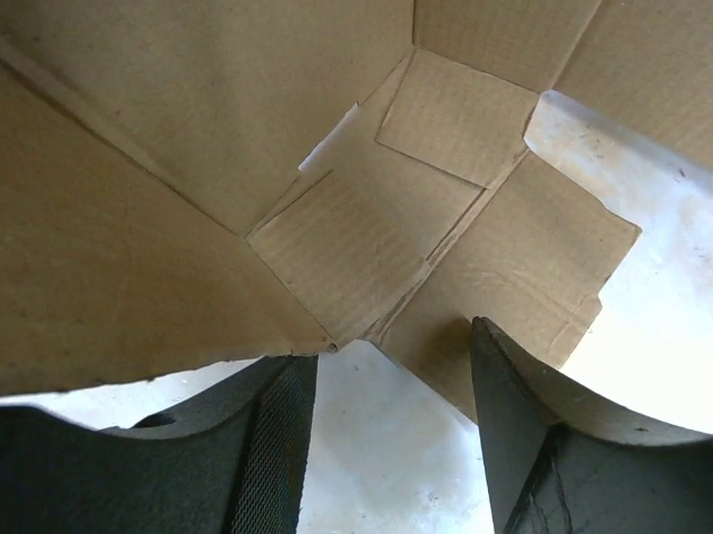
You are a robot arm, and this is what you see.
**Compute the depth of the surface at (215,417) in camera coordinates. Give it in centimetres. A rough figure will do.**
roughly 8 cm

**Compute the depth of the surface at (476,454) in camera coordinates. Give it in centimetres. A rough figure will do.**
roughly 15 cm

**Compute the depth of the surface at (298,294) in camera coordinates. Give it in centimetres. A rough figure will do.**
roughly 16 cm

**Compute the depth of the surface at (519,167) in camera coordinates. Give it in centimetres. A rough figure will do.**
roughly 16 cm

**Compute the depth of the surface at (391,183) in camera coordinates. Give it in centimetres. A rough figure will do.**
roughly 16 cm

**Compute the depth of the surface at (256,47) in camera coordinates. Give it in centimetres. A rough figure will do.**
roughly 11 cm

